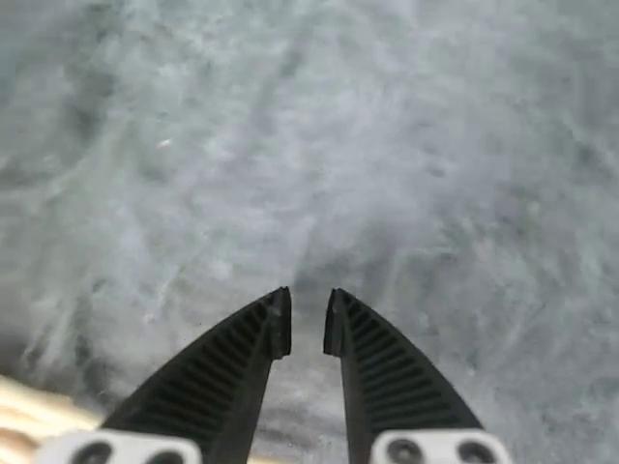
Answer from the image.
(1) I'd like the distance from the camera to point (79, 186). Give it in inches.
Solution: 5.3 inches
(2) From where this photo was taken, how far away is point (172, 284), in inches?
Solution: 5.5 inches
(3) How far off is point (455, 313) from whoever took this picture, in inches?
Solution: 5.5 inches
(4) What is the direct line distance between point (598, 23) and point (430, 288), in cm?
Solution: 9.1 centimeters
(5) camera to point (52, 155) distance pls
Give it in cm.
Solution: 13.3 centimeters
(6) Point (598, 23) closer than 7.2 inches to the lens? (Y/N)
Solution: Y
